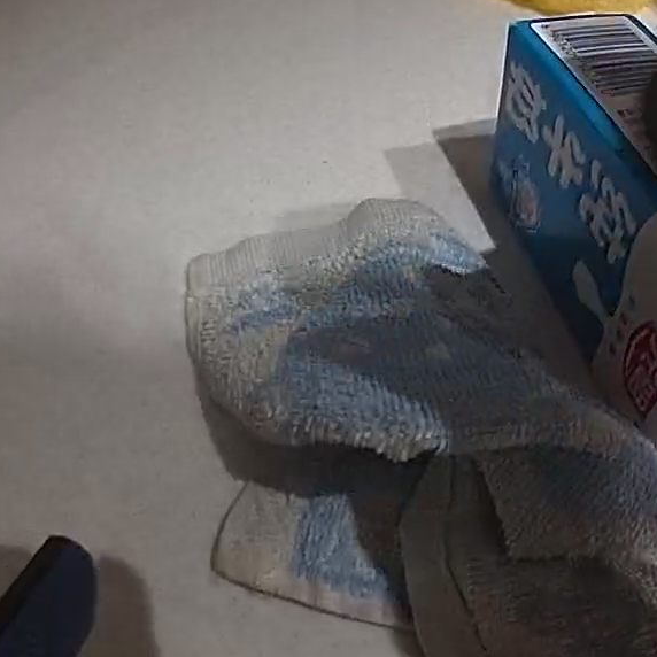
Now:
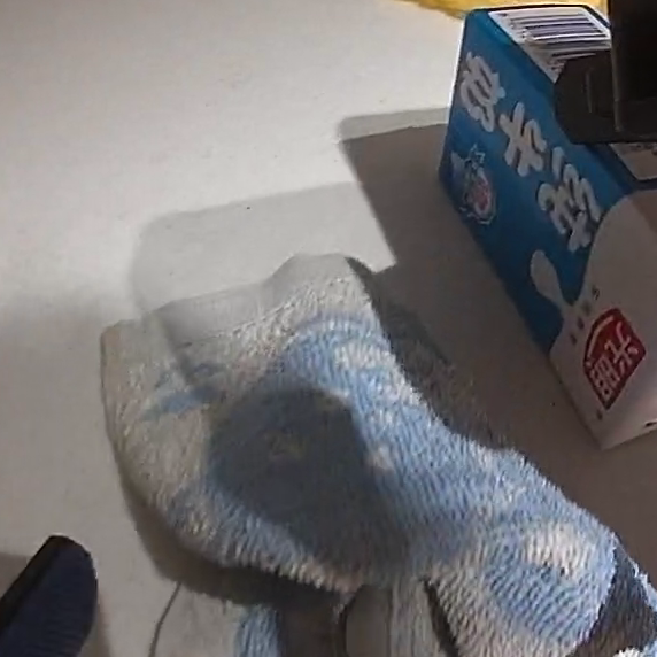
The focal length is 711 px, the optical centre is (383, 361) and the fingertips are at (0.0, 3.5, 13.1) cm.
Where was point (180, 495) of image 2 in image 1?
[256, 388]
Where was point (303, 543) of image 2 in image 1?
[368, 414]
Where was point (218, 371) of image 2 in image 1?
[295, 293]
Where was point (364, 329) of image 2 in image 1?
[429, 257]
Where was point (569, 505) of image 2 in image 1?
[607, 408]
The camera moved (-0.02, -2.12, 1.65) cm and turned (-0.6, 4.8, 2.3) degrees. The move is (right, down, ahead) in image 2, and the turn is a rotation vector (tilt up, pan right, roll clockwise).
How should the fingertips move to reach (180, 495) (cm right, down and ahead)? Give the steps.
In image 1: (256, 388)
Lens distortion: small
With the camera's turn undone = (256, 388) rotated by (0.6, -4.8, -2.3) degrees = (195, 387)
Shift in y = 387 - 495 = -108 px
Pixels from centre = 387 - 361 = 26 px
Depth = (focal length * move down - pixels from centre * move ahead) / shift = (711 * (-2.12) - 26 * 1.65) / (-108) = (-1507.32 - 42.9) / (-108) = -1550.22 / (-108) = 14.4 cm
Right of the camera: about -4.3 cm
Down from the camera: about 2.8 cm
Offset = (right, down, depth) - fingertips = (-4.3, 2.8, 14.4) - (0.0, 3.5, 13.1) = (-4.3, -0.7, 1.3) cm
If I closed now, would that point be between the fingertips? no
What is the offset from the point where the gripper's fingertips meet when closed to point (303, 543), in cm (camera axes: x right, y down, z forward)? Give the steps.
In image 1: (368, 414)
Lens distortion: small
With the camera's turn undone = (368, 414) rotated by (0.6, -4.8, -2.3) degrees = (310, 409)
Shift in y = 409 - 543 = -134 px
Pixels from centre = 409 - 361 = 48 px
Depth = (focal length * move down - pixels from centre * move ahead) / shift = (711 * (-2.12) - 48 * 1.65) / (-134) = (-1507.32 - 79.2) / (-134) = -1586.52 / (-134) = 11.8 cm
Right of the camera = (x - centre x) * depth / focal length = (303 - 383) * 11.8 / 711 = -1.3 cm
Down from the camera = (y - centre y) * depth / focal length = (543 - 361) * 11.8 / 711 = 3.0 cm
Offset = (right, down, depth) - fingertips = (-1.3, 3.0, 11.8) - (0.0, 3.5, 13.1) = (-1.3, -0.5, -1.3) cm
If I closed now, would that point be between the fingertips? yes
